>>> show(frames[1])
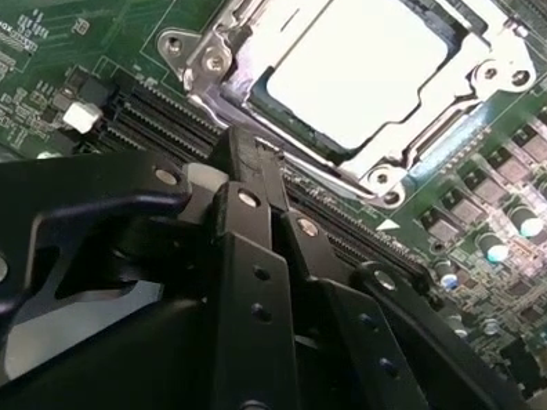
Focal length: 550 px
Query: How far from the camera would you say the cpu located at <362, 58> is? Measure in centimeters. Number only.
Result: 16.7
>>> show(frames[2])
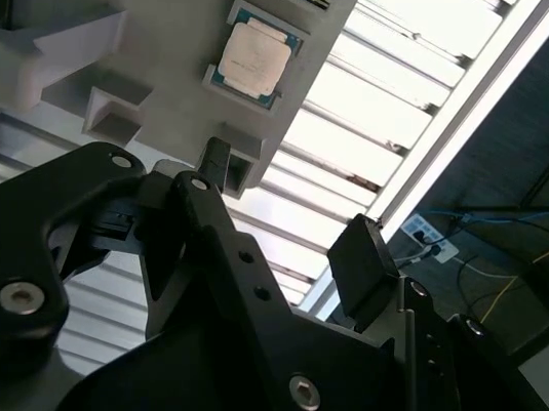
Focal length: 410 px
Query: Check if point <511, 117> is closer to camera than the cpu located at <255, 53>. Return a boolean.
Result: False
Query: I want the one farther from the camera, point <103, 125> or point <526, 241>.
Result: point <526, 241>
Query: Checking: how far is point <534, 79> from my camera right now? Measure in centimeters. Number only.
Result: 110.6
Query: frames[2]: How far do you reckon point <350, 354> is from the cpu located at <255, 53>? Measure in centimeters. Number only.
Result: 24.3
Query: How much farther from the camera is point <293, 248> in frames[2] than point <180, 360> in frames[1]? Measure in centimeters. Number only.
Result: 31.8
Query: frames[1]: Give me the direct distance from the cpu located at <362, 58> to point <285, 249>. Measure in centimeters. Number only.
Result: 7.5
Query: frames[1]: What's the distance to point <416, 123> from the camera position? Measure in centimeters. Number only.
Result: 18.3
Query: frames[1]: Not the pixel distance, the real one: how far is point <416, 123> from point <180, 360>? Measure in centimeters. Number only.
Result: 13.2
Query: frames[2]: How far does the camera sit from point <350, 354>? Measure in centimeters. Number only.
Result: 8.3
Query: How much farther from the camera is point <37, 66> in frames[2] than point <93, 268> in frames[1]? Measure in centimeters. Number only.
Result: 7.3
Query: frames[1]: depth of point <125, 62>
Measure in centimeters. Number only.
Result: 16.7
